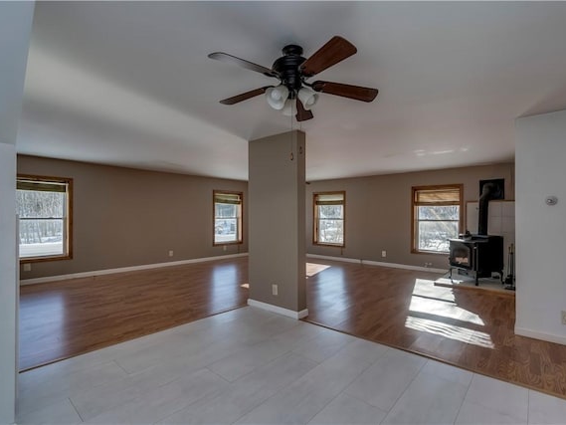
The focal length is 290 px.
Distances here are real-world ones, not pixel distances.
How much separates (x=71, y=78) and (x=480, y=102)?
11.3 feet

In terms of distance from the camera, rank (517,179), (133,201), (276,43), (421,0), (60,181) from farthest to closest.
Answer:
1. (133,201)
2. (60,181)
3. (517,179)
4. (276,43)
5. (421,0)

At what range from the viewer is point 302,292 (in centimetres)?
367

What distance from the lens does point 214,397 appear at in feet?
6.78

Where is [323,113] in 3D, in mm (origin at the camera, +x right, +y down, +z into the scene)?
(425, -1017, 3029)

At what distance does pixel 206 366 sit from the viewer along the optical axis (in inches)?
97.2

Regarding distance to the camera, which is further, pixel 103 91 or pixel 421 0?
pixel 103 91

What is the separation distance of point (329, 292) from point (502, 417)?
3044mm

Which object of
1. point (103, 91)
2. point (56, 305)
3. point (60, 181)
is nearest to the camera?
point (103, 91)

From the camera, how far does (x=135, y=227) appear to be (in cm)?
672

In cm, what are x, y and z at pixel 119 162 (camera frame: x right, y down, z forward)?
(-323, -99, 596)

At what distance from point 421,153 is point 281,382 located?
4.12m

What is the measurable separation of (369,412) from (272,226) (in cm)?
242

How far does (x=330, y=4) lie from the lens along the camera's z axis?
1.44 m

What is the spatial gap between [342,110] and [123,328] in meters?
3.30

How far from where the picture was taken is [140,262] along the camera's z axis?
22.3 feet

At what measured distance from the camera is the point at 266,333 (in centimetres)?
313

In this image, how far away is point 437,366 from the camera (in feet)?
7.89

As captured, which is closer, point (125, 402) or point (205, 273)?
point (125, 402)

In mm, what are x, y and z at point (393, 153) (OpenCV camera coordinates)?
(1828, -968, 4801)

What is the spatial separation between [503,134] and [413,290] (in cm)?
266

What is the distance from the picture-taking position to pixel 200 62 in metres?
2.04

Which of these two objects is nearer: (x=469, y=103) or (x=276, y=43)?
(x=276, y=43)
